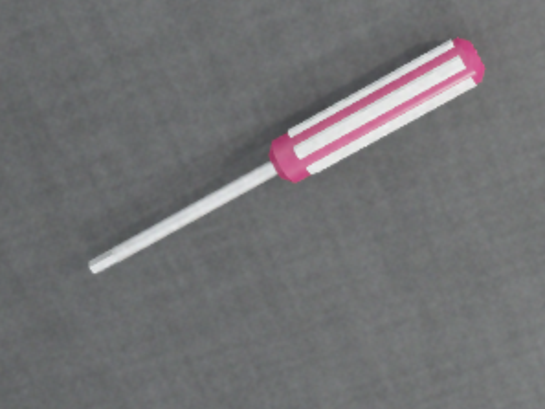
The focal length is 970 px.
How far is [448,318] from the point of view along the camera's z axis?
36.2 cm

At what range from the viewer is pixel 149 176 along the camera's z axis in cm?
34.5

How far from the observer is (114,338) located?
1.231 feet

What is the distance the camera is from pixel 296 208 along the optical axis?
0.346 meters

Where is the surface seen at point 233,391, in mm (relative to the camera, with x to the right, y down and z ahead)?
(-14, 71, 382)

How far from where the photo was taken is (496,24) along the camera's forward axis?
1.023 ft

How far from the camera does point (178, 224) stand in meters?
0.340

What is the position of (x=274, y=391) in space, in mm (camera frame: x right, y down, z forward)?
(1, 71, 381)

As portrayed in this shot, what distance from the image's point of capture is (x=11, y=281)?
1.205ft

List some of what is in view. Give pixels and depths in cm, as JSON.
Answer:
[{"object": "screwdriver", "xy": [334, 132], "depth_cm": 31.5}]

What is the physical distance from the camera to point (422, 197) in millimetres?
341
